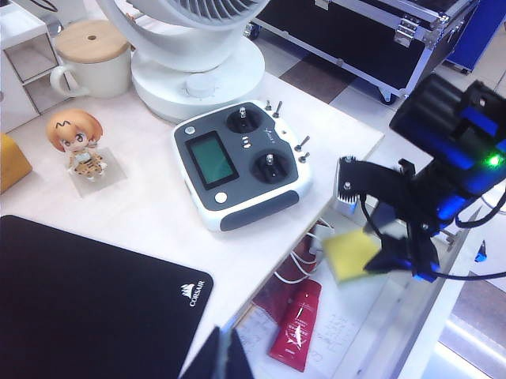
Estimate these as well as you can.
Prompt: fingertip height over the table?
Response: 11.4 inches

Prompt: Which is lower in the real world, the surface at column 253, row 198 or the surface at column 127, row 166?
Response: the surface at column 127, row 166

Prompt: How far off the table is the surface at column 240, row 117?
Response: 2.3 inches

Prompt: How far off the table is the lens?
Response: 15.3 inches

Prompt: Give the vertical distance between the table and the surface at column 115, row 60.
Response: 2.6 inches

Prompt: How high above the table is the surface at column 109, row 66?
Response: 2.4 inches

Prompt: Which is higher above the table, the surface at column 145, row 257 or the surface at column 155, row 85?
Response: the surface at column 155, row 85

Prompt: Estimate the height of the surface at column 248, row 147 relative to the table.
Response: 2.2 inches

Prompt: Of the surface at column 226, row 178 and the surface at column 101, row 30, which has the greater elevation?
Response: the surface at column 101, row 30

